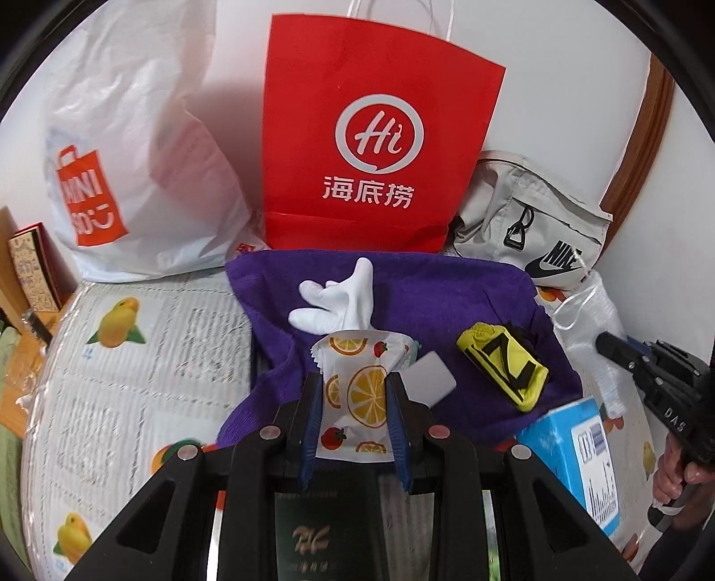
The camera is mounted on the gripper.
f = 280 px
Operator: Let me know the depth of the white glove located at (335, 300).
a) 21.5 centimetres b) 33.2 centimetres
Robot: a
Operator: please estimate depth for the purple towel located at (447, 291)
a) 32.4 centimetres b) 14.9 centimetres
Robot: a
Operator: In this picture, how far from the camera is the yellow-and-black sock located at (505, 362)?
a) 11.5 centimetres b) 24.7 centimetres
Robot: b
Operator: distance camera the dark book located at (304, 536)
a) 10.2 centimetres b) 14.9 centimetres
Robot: a
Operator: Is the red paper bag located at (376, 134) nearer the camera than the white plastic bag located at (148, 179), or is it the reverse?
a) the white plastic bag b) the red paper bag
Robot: a
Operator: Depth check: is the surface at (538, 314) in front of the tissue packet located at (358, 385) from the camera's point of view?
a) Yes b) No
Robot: b
